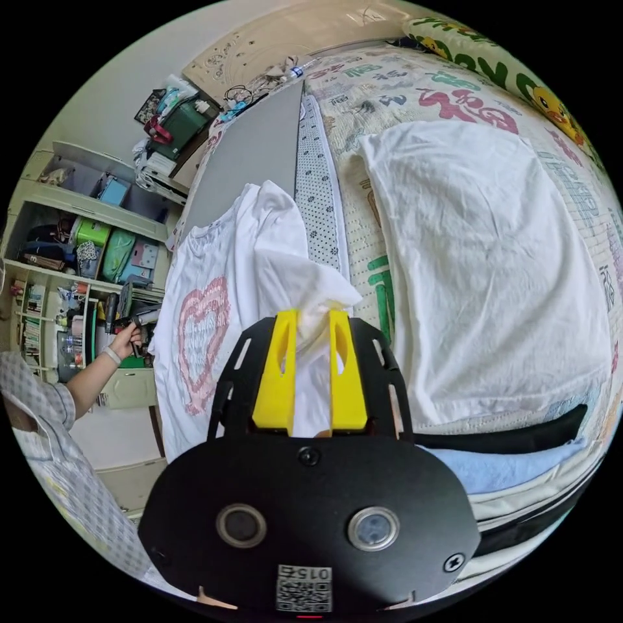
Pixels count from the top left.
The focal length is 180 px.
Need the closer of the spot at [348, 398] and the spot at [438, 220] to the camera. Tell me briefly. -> The closer one is the spot at [348, 398].
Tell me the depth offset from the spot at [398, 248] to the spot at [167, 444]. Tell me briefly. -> The spot at [167, 444] sits 10.4 in further back.
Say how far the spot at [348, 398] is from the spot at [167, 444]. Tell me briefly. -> Roughly 31.2 in.
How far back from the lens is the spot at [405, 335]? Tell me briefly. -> 7.1 in, roughly.
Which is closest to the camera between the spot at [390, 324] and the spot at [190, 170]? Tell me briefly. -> The spot at [390, 324] is closer to the camera.
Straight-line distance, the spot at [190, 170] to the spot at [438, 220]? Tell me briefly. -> I get 70.6 in.
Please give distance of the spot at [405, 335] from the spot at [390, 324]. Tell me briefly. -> 1.0 in
